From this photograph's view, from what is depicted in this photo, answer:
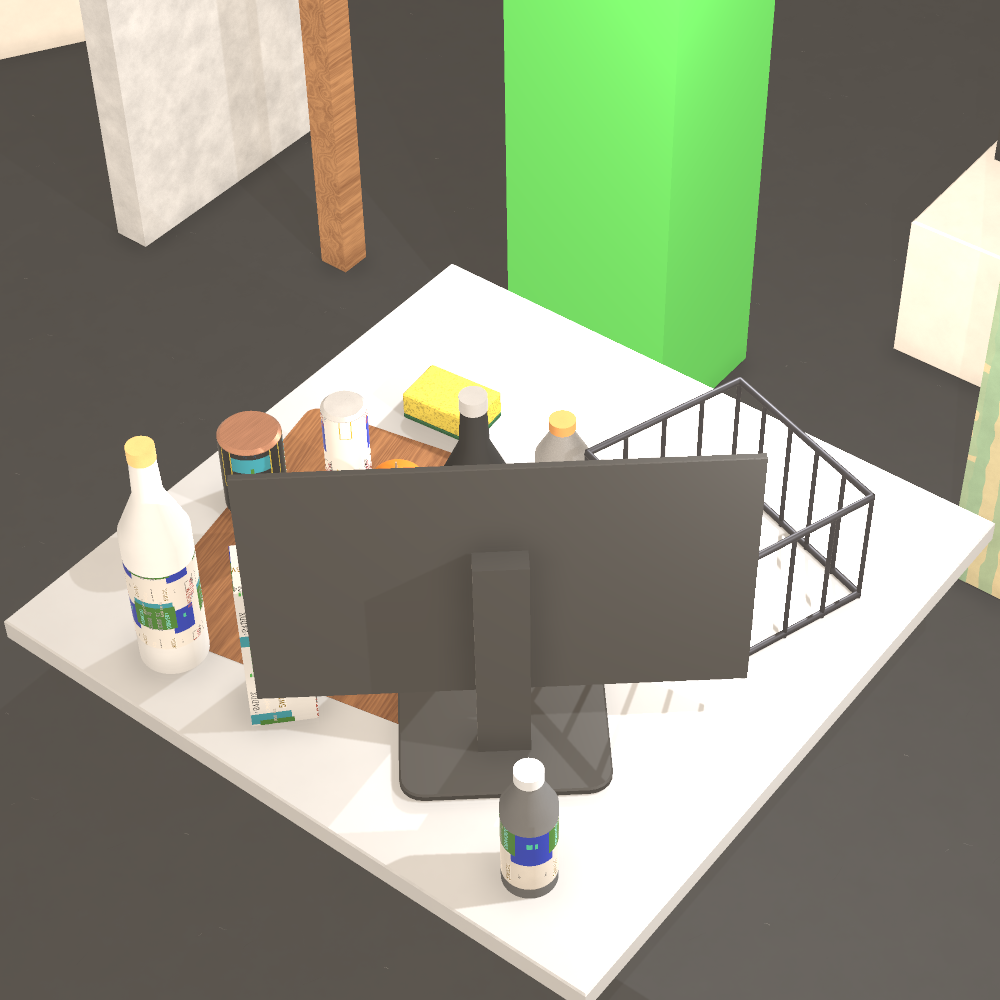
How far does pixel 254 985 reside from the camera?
9.938 ft

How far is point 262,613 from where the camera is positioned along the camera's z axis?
7.137 feet

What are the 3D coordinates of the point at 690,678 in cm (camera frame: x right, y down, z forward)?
(19.5, 18.3, 227.1)

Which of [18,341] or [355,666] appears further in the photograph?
[18,341]

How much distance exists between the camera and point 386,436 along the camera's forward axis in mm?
2658

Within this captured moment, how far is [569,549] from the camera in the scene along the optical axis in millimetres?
2131

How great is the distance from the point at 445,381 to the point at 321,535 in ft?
1.980

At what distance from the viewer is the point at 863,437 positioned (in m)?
3.795

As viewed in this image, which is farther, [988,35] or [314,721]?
[988,35]

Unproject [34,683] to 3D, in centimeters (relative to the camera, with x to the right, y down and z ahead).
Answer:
(-71.9, 28.3, 342.5)

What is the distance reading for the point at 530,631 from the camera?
7.252 feet

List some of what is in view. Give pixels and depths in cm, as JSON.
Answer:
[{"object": "bottle", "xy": [529, 832], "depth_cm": 210.4}, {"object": "sponge", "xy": [441, 401], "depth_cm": 264.6}]

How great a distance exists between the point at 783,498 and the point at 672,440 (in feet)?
0.633

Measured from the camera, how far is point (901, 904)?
3.108 meters

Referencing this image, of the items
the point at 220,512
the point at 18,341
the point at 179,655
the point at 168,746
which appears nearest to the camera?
the point at 179,655

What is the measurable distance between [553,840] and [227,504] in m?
0.652

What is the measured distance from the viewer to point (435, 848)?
2223 millimetres

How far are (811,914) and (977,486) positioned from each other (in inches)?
28.95
